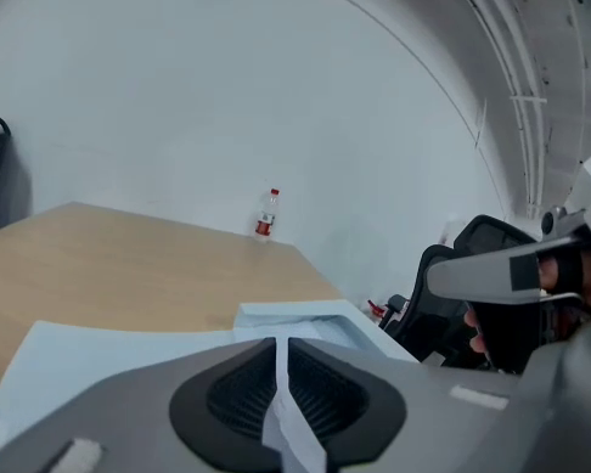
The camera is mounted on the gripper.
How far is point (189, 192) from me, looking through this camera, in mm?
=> 645 millimeters or so.
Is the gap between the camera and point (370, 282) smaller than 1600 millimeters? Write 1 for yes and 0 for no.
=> 1
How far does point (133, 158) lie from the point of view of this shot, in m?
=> Point (133, 158) sits about 0.516 meters away.
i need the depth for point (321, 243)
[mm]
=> I'd estimate 953 millimeters.
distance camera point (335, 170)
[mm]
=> 847 millimeters.
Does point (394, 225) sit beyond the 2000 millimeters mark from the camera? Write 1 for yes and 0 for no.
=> 0
